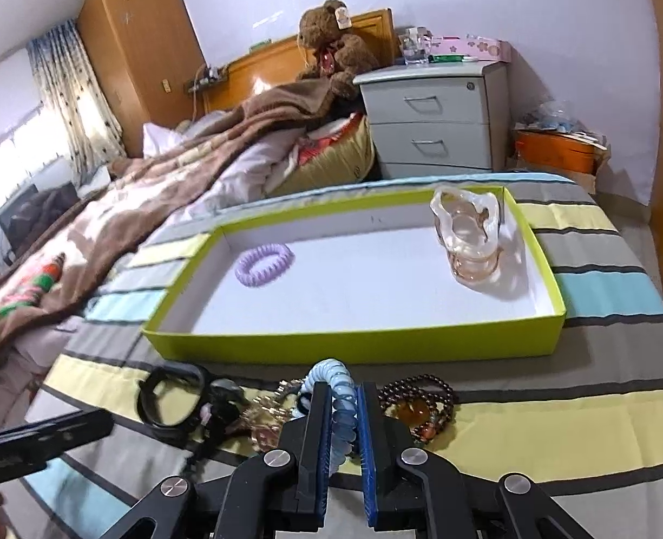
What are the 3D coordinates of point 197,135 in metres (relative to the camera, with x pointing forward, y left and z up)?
(1.329, 0.595, 0.613)

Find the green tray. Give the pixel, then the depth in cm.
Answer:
(354, 344), 17.3 cm

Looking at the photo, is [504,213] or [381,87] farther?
[381,87]

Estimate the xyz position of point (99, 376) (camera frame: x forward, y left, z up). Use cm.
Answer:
(24.5, 21.8, -9.2)

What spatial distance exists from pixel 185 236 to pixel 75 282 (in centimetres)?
41.2

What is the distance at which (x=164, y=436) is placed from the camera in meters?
0.173

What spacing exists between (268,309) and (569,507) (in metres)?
0.233

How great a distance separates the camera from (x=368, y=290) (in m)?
0.237

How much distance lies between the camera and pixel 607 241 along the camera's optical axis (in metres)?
0.209

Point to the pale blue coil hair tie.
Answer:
[338, 406]

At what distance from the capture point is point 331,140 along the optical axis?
997mm

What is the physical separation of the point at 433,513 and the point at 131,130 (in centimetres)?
274.4

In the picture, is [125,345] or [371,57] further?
[371,57]

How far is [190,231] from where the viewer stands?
0.437 m

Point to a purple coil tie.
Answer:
[265,265]

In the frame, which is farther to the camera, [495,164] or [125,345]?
[495,164]

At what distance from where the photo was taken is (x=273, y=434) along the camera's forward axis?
0.157 meters

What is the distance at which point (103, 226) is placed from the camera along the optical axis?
0.782m

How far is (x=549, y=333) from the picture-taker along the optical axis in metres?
0.144

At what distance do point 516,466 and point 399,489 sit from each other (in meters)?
0.095
